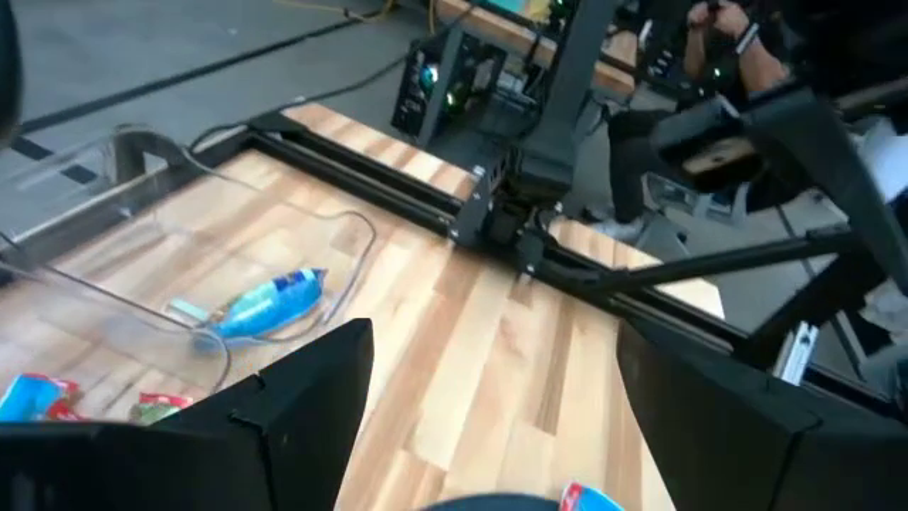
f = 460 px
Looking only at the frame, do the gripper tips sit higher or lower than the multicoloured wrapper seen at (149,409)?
Higher.
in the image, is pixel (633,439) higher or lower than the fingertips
Lower.
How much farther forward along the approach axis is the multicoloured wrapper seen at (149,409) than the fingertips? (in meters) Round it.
Approx. 0.17 meters.
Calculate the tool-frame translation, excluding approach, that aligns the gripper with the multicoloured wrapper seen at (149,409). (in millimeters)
Left by 230 millimeters / down by 156 millimeters.
